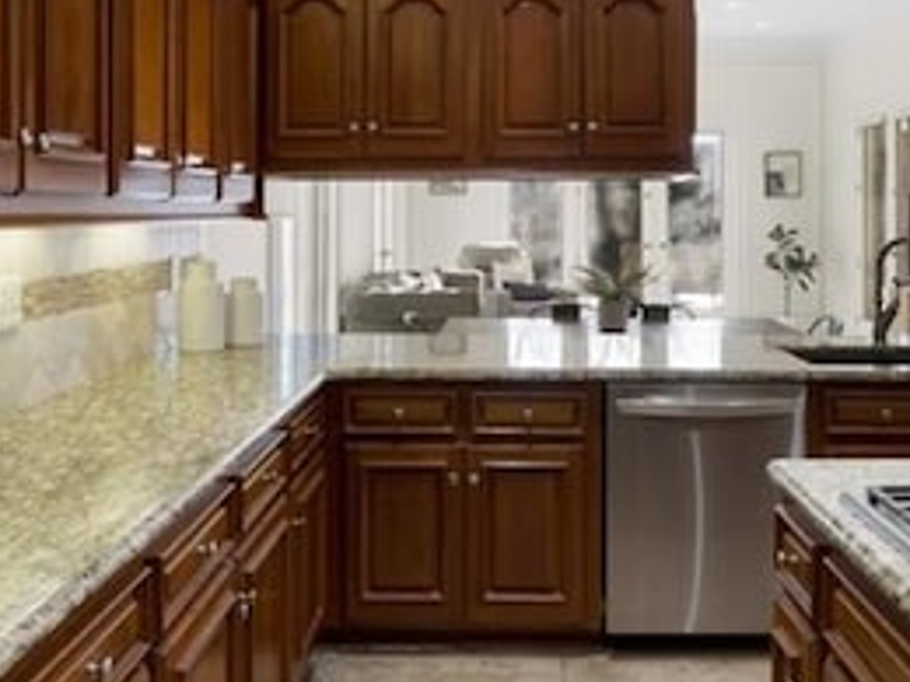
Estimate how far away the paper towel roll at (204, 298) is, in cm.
375.8
